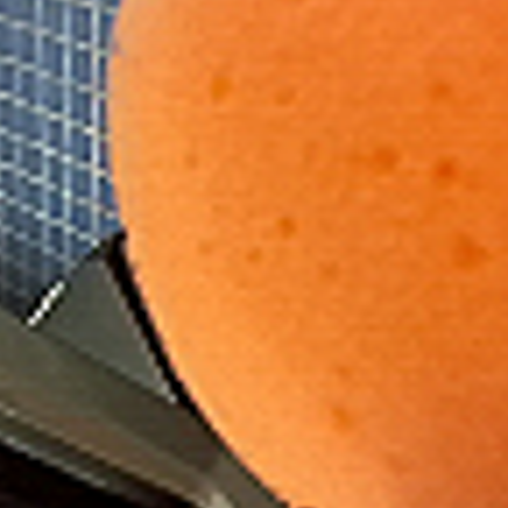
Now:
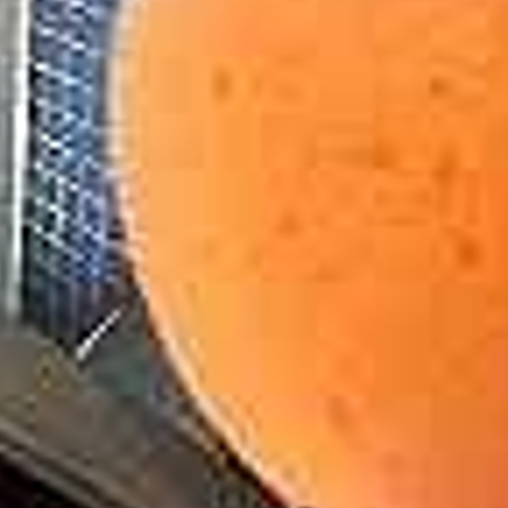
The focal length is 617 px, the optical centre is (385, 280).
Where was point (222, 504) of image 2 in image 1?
[169, 437]
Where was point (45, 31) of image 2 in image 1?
out of view
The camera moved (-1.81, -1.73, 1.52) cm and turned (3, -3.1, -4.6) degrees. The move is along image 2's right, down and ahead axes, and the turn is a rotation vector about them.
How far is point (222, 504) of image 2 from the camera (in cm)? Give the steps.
Same point in image 1: (169, 437)
Lens distortion: small
Without the rotation = (169, 437) rotated by (-3, 3.1, 4.6) degrees = (190, 452)
Shift in y = 452 − 504 = -52 px
Pixels from centre = 452 − 280 = 172 px
Depth = (focal length × move down − pixels from centre × move ahead) ÷ shift = (617 × (-1.73) − 172 × 1.52) ÷ (-52) = (-1067.41 − 261.44) ÷ (-52) = -1328.85 ÷ (-52) = 25.6 cm
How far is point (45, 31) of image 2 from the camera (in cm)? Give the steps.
Same point in image 1: out of view, so can't triangulate
Depth by eye ≈ 87.0 cm
